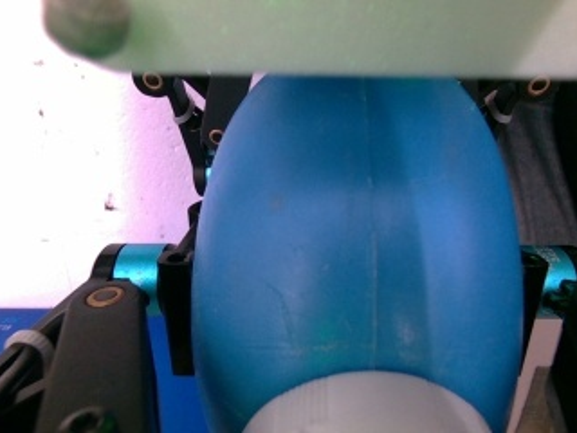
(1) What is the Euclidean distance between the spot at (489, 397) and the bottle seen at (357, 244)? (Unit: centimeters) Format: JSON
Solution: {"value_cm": 3.4}
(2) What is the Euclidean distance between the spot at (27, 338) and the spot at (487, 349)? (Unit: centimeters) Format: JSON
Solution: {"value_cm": 8.1}
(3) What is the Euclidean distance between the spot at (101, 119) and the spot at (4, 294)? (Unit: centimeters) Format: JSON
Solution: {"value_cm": 16.4}
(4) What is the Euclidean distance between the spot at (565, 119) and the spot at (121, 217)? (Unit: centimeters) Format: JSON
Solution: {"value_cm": 37.0}
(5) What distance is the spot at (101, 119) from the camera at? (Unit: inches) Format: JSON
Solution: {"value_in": 10.6}
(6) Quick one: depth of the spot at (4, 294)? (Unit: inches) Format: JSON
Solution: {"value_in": 12.2}
